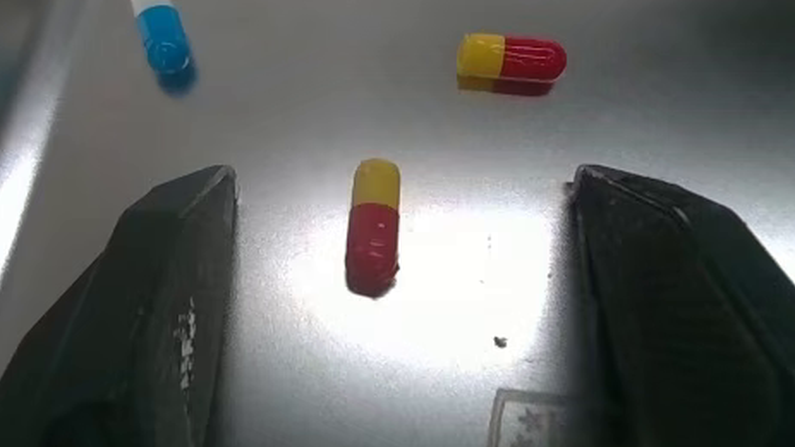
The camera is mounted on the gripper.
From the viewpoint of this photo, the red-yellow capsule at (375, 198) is 0.10 m away.
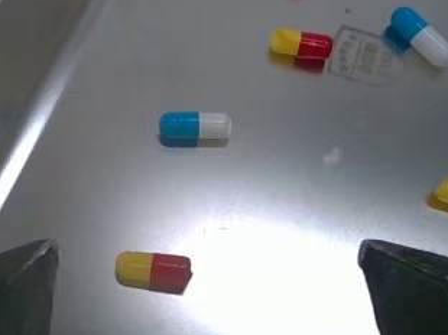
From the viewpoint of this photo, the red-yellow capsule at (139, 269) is 0.14 m away.
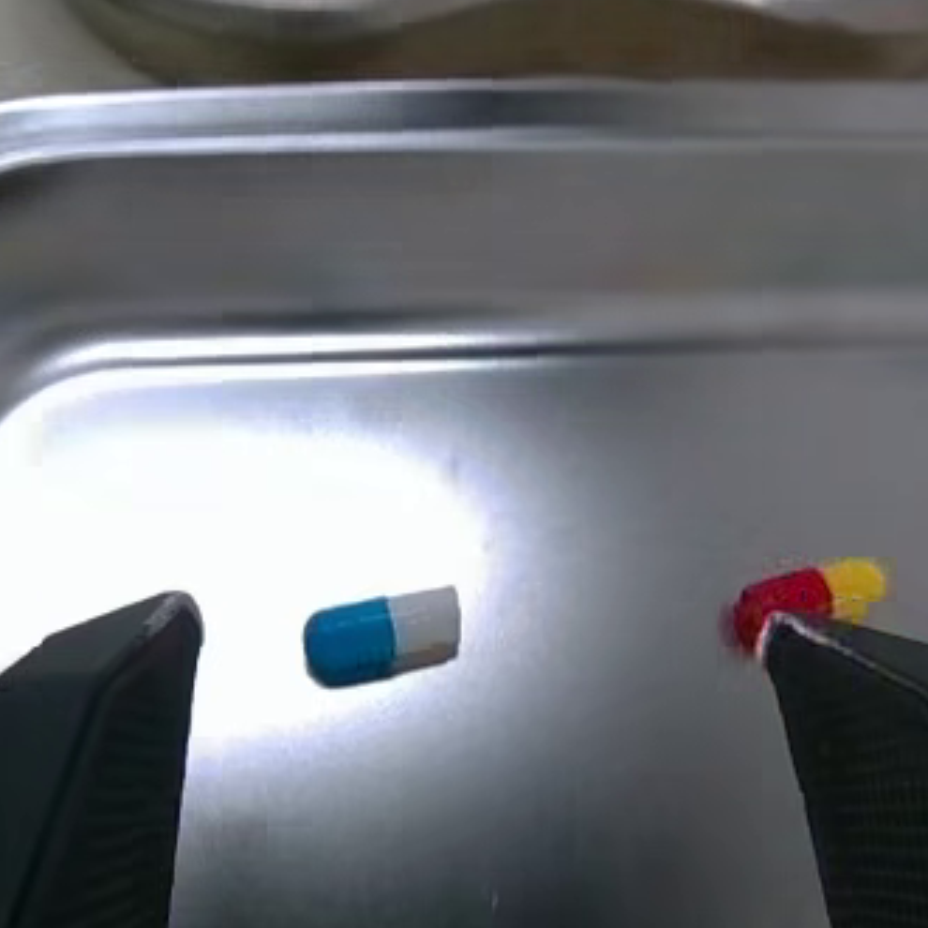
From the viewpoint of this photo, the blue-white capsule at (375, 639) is 0.14 m away.
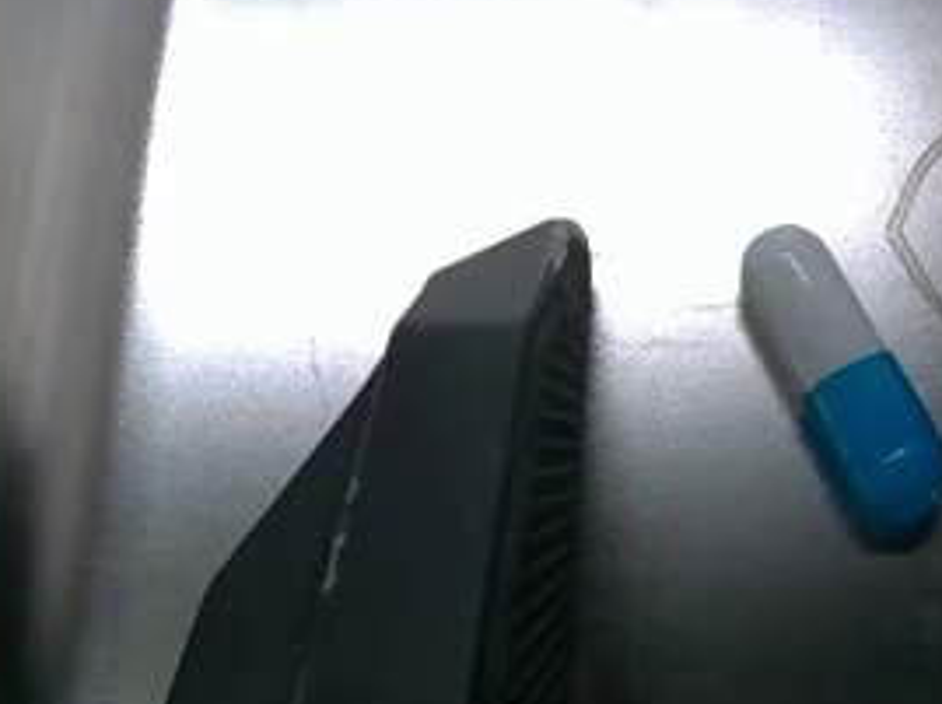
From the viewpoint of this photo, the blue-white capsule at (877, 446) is 0.10 m away.
